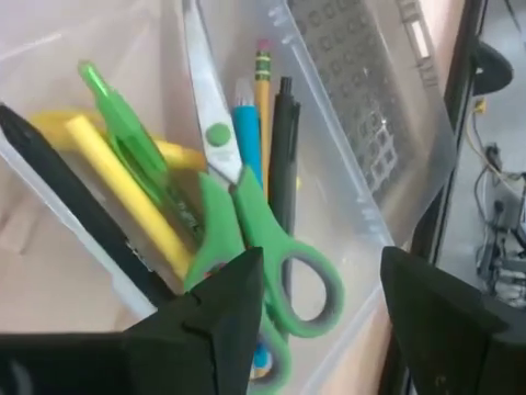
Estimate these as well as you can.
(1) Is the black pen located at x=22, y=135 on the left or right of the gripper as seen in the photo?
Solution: Left.
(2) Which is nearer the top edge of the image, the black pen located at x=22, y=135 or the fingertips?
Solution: The black pen located at x=22, y=135.
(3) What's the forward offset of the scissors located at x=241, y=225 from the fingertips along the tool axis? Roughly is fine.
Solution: 5cm.
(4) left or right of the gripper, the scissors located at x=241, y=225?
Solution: Left.
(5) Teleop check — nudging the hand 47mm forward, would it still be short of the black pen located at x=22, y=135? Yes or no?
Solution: No.
